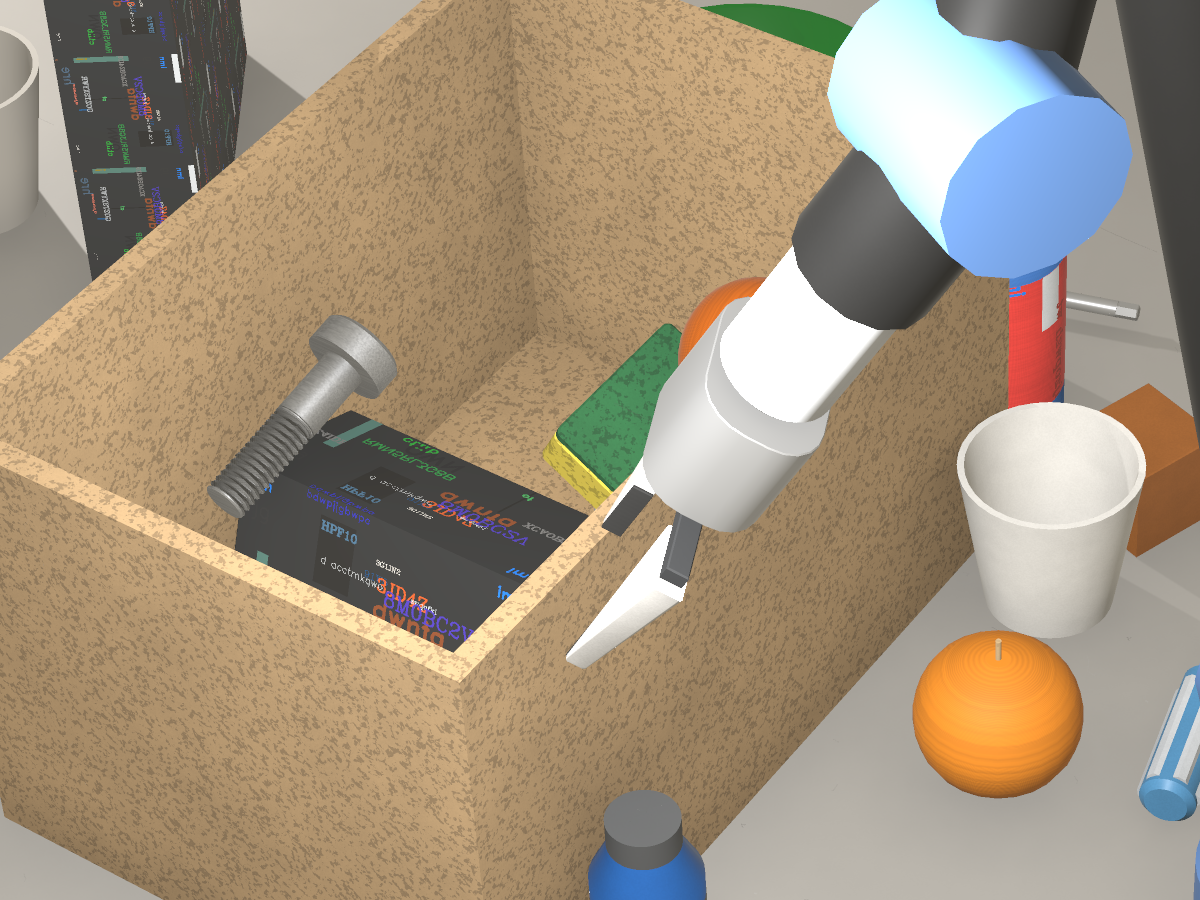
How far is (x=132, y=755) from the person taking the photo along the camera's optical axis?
1.744 metres

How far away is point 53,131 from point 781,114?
1.578ft

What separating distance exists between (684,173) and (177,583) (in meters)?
0.376

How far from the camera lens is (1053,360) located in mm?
1957

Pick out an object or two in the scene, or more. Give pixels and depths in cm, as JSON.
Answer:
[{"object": "bolt", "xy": [306, 409], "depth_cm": 182.9}]

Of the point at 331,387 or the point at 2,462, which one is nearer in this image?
the point at 2,462

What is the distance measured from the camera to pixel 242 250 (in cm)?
181.4

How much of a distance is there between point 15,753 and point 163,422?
0.490 ft

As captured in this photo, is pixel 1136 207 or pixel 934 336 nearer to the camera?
pixel 934 336

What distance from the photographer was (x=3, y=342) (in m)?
2.068

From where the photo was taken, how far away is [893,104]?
126.7 centimetres

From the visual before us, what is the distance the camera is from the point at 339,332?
1.834 metres

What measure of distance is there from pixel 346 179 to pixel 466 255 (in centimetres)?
12.0

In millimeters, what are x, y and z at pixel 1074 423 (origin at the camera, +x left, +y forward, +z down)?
(-204, 1882, -11)

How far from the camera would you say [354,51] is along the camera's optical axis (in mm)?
2222

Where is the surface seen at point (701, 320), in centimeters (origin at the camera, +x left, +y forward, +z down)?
(-4.3, 184.4, -5.5)

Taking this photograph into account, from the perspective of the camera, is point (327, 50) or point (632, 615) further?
point (327, 50)

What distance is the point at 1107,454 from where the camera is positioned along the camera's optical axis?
1879mm
